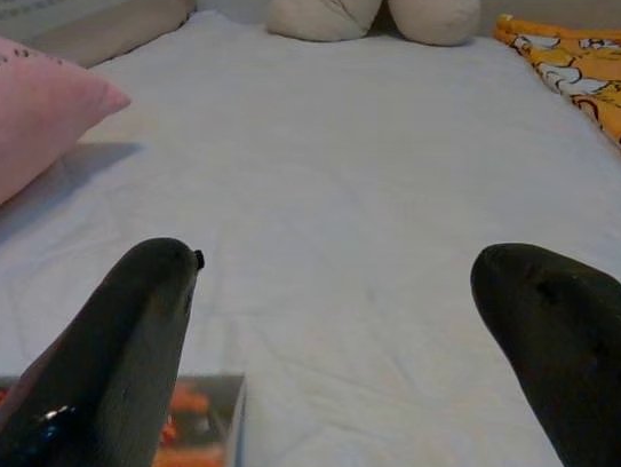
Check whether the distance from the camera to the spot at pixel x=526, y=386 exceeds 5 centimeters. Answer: Yes
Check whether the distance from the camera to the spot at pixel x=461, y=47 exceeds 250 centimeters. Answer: No
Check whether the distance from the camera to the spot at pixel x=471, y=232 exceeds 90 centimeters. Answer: No
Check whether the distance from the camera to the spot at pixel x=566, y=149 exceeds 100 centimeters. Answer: No
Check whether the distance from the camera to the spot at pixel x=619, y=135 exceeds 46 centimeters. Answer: Yes
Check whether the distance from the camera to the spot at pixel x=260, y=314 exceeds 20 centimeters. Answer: Yes
